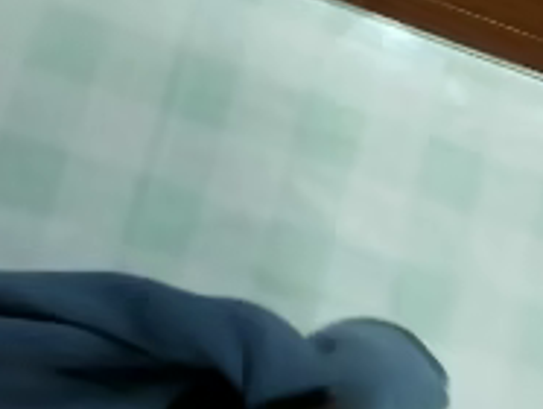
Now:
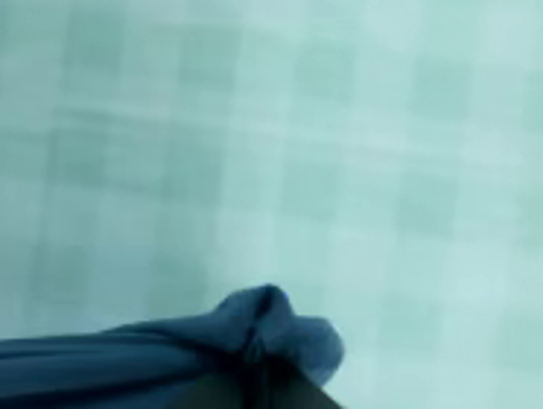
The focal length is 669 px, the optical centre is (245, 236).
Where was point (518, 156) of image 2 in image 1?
out of view
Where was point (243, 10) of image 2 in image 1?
[358, 213]
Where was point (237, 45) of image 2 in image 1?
[347, 253]
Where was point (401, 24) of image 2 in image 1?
[527, 262]
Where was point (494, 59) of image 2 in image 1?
out of view
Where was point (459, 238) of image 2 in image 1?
out of view
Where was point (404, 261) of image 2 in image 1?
out of view
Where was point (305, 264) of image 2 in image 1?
out of view
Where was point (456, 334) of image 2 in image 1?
out of view
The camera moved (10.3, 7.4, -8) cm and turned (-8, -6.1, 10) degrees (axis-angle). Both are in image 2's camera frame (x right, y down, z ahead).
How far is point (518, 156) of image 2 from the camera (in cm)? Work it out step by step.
In image 1: out of view, so can't triangulate
Depth by eye ≈ 46.5 cm
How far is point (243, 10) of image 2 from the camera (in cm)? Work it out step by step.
In image 1: (358, 213)
Lens distortion: small
With the camera's turn undone = (358, 213) rotated by (8, 6.1, -10) degrees = (421, 90)
Shift in x = 421 − 243 = 178 px
Pixels from centre = 421 − 245 = 176 px
Depth = (focal length × move right − pixels from centre × move ahead) / shift = (669 × 10.3 − 176 × (-8)) / 178 = (6890.7 − (-1408)) / 178 = 8298.7 / 178 = 46.6 cm
